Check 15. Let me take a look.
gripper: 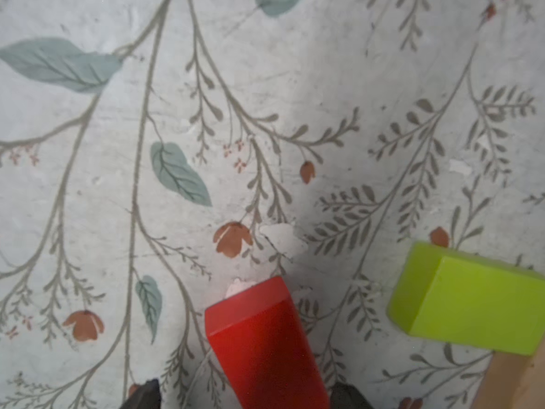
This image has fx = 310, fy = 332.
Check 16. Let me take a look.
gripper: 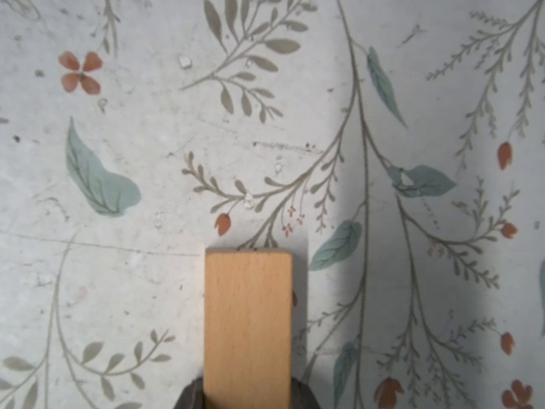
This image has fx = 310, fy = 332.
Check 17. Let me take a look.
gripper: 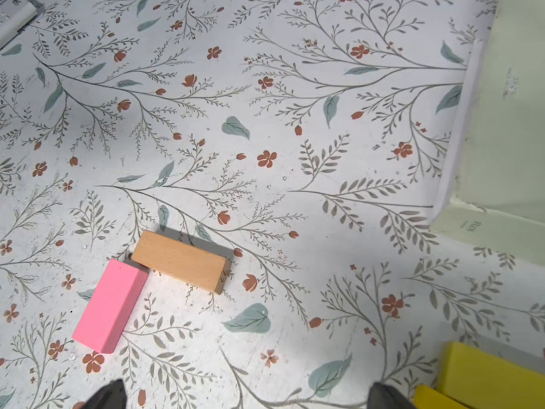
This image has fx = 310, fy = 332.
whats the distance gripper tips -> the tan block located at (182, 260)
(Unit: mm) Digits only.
151
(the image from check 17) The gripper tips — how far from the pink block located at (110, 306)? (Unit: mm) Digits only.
171
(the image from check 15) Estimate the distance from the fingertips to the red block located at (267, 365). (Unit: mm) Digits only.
12
